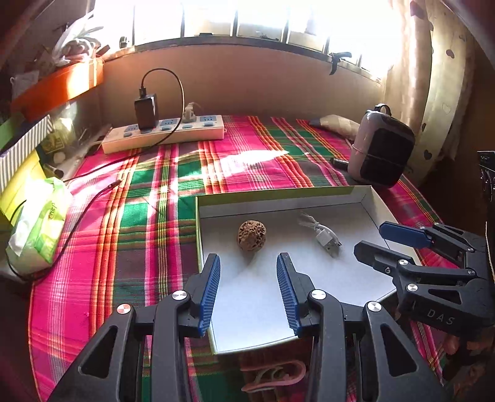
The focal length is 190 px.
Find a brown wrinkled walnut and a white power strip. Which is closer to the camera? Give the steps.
Brown wrinkled walnut: pixel (251, 236), depth ≈ 17.2 cm
White power strip: pixel (207, 127), depth ≈ 32.7 cm
Comparison: 17.2 < 32.7
Closer: brown wrinkled walnut
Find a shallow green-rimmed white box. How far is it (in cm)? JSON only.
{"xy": [248, 318], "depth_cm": 14.3}
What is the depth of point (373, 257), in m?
0.120
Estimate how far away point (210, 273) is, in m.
0.096
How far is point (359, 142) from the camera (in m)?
0.257
